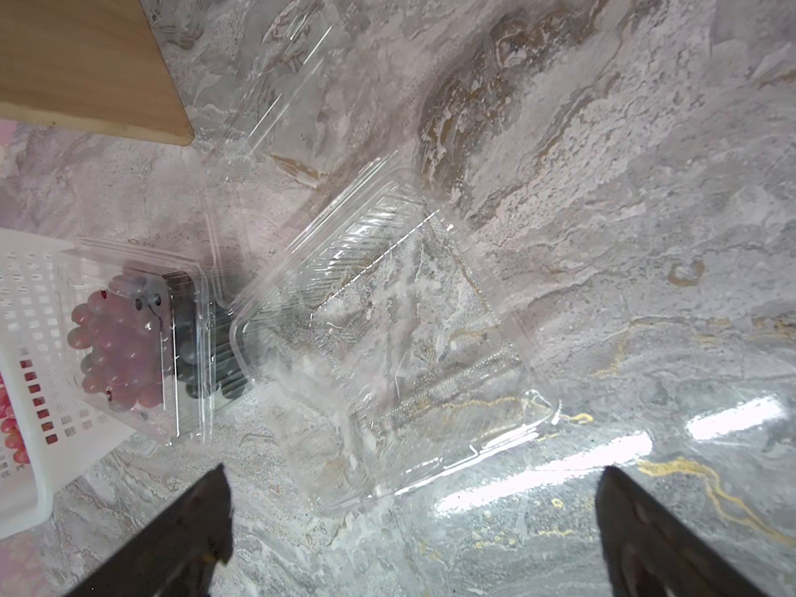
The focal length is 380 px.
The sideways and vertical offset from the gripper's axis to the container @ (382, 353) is 1.8 centimeters left and 7.4 centimeters down.
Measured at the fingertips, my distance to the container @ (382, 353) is 16.7 centimeters.
